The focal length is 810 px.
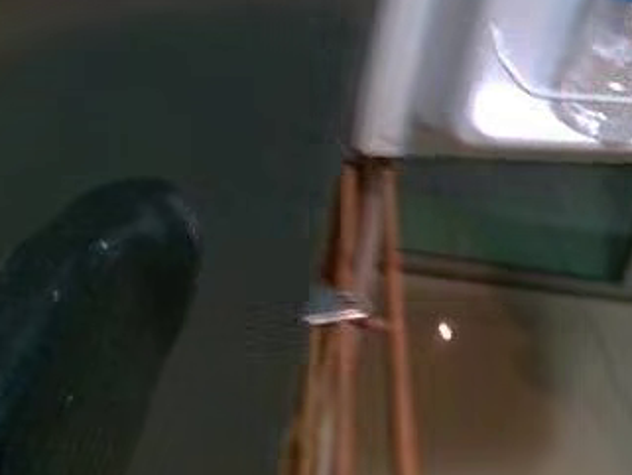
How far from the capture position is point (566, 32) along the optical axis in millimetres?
545

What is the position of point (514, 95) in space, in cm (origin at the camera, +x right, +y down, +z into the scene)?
(14.1, -10.0, 55.1)

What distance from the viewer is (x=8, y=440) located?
6.5 centimetres

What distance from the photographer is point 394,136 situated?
584 millimetres

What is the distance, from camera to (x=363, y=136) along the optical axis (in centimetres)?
57.4

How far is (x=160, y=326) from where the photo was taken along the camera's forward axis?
0.306ft

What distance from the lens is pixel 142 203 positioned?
89 mm

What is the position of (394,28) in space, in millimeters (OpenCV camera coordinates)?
(54, -144, 538)

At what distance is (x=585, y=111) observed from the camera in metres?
0.558

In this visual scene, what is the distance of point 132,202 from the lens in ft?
0.289

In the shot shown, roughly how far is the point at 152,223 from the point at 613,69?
0.521m

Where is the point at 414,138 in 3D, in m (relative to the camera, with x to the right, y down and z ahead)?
(0.074, -0.073, 0.587)

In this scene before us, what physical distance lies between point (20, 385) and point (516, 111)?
525 mm

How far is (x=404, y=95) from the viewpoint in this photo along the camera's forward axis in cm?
57.0
